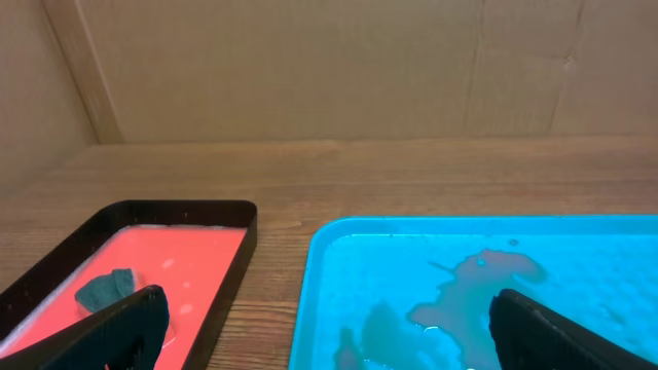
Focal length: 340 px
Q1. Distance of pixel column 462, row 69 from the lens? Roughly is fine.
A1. ~0.55 m

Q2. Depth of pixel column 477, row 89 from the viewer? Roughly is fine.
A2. ~0.56 m

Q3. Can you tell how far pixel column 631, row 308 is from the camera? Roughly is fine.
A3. ~0.27 m

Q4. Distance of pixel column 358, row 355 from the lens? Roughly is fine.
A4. ~0.25 m

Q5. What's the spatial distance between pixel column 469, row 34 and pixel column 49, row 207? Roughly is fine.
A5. ~0.67 m

